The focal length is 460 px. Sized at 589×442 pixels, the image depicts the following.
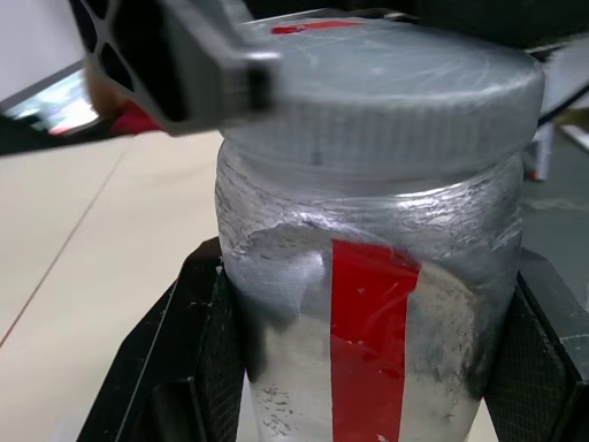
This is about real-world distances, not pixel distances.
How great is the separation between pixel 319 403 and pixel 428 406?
0.02m

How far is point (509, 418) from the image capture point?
0.07 meters

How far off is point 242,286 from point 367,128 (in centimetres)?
3.3

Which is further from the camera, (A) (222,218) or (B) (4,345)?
(B) (4,345)

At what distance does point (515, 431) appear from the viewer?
69mm

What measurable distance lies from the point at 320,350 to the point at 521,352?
3.0cm

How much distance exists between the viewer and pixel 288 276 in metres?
0.06

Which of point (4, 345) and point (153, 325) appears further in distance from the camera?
point (4, 345)

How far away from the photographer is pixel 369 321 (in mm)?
62

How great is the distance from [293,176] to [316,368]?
31 millimetres

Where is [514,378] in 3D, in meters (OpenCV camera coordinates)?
(0.034, 0.024, 0.069)

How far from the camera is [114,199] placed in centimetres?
45.6

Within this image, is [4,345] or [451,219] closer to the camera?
[451,219]

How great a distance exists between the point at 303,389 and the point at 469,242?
0.04 meters

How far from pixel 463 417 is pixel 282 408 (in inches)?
1.21

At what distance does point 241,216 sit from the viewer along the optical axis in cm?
6.5

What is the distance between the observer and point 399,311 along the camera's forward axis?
0.200ft

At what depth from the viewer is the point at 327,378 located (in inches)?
2.76

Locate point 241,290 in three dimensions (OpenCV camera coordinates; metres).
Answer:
(-0.008, 0.011, 0.072)

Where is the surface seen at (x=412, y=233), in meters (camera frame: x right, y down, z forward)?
(0.015, 0.001, 0.056)

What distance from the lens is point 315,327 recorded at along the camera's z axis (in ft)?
0.22
